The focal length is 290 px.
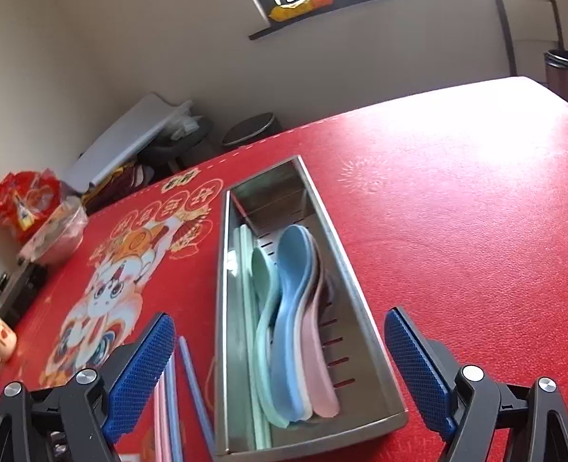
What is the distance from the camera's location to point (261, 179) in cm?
33.1

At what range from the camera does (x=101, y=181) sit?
32.73 inches

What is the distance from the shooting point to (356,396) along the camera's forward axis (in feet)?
0.498

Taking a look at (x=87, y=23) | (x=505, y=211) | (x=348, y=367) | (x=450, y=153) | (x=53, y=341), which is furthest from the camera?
(x=87, y=23)

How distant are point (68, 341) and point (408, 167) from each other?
19.84 inches

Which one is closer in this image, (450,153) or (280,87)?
(450,153)

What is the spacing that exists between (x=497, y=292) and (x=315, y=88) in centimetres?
112.1

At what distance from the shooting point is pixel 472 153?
262 millimetres

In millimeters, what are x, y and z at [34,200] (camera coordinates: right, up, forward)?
(-799, 106, 687)

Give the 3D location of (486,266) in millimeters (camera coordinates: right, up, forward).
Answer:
(144, -24, 172)

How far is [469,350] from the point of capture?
0.139 metres

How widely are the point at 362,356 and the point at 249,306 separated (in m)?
0.097

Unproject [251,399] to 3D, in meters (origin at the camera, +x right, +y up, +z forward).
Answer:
(-0.020, -0.107, 0.164)

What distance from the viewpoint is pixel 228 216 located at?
0.951 ft

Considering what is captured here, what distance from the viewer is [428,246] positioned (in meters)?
0.210

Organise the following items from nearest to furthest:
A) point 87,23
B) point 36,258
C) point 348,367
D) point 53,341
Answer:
point 348,367 → point 53,341 → point 36,258 → point 87,23

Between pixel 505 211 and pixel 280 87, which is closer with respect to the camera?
pixel 505 211

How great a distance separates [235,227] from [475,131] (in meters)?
0.305

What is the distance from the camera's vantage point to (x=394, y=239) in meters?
0.230

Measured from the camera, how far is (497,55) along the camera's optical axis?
2.659 ft

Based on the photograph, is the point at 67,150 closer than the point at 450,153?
No

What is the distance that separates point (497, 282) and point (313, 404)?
0.144 meters

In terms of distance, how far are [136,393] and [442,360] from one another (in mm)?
98
